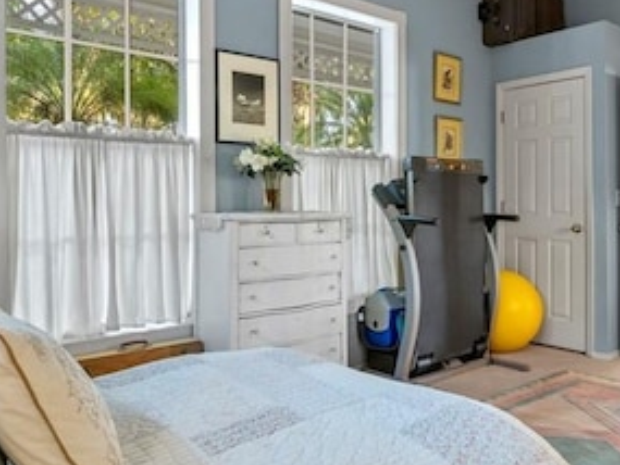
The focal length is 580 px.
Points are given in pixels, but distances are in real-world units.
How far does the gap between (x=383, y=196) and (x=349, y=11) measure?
50.2 inches

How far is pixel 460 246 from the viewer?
3.65 m

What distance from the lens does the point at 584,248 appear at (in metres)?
4.07

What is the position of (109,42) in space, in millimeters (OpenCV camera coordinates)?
(-967, -949, 2951)

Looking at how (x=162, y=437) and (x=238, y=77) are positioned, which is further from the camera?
(x=238, y=77)

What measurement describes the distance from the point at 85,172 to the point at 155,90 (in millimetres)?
571

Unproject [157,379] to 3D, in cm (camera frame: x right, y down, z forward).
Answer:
(-39, 38, 160)

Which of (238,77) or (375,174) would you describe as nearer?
(238,77)

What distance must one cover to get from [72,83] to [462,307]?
255cm

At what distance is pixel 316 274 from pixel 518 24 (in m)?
2.88

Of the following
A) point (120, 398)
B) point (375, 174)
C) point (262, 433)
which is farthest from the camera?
point (375, 174)

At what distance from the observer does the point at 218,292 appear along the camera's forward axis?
9.55 feet

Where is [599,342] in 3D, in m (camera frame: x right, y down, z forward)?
(2.11, 0.79, 4.01)

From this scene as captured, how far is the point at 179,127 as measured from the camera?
3.13 m

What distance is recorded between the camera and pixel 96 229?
2.88 m

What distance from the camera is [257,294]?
2890 millimetres

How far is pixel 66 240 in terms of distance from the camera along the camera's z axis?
2.81 m

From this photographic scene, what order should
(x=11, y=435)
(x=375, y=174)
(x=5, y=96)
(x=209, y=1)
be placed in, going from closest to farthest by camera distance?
1. (x=11, y=435)
2. (x=5, y=96)
3. (x=209, y=1)
4. (x=375, y=174)

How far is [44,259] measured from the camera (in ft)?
9.03

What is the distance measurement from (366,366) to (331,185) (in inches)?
47.5

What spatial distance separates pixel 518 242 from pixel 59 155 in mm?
3399

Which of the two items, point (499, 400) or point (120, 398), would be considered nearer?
point (120, 398)

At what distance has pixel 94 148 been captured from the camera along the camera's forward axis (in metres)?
2.85
